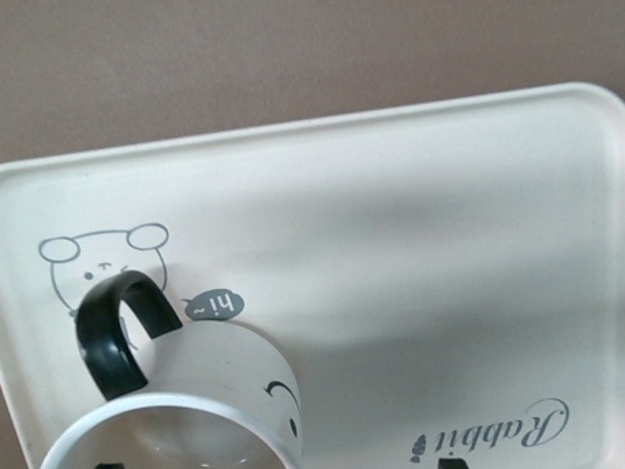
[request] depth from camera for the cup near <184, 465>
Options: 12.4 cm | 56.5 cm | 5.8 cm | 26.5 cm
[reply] 26.5 cm
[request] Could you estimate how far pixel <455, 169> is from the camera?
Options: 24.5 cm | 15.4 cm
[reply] 24.5 cm
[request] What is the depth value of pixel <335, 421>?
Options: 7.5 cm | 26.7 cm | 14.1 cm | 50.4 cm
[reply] 26.7 cm
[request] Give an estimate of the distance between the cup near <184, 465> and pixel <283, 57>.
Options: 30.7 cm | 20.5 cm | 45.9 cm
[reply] 20.5 cm
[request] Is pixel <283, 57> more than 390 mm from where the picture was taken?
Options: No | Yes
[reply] No
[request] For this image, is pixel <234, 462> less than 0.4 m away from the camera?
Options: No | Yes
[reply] Yes
